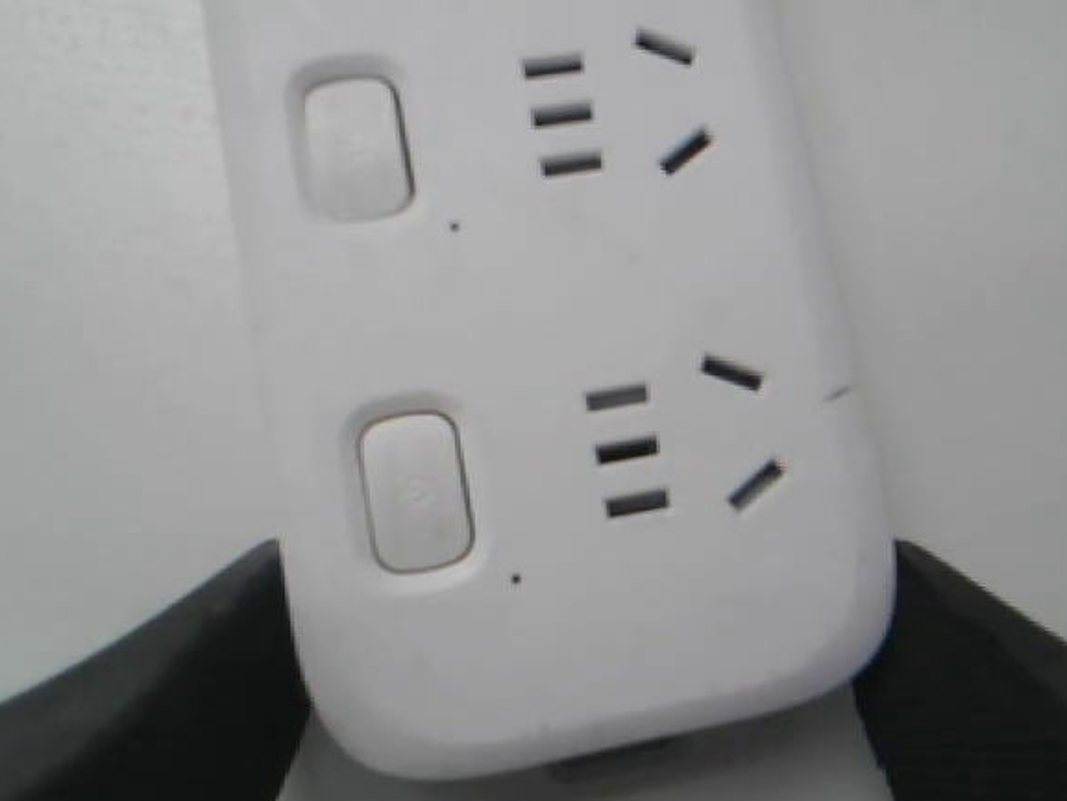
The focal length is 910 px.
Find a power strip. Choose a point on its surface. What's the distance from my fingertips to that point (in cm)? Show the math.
Where the fingertips would meet: pixel (595, 645), depth ~ 12.0 cm
Power strip: pixel (583, 526), depth ~ 10.0 cm
Forward = object depth - fingertip depth = 10.0 - 12.0 = -2.0 cm
Right of the fingertips ~ -0.2 cm
Down from the fingertips ~ -1.8 cm
Total distance = sqrt(forward**2 + right**2 + down**2) = sqrt((-2.0)**2 + (-0.2)**2 + (-1.8)**2) = 2.7 cm
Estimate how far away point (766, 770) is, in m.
0.130
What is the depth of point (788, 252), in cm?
10.8
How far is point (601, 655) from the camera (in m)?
0.099
